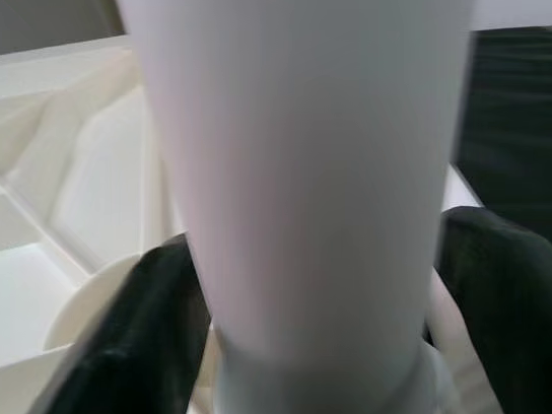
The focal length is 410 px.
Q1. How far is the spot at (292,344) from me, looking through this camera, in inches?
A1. 2.4 in

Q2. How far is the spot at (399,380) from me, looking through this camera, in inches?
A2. 2.7 in

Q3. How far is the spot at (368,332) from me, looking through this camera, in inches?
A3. 2.4 in

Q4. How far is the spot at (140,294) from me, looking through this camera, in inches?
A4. 2.6 in

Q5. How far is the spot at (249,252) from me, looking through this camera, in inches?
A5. 2.2 in

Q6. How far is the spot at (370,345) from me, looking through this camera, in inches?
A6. 2.4 in

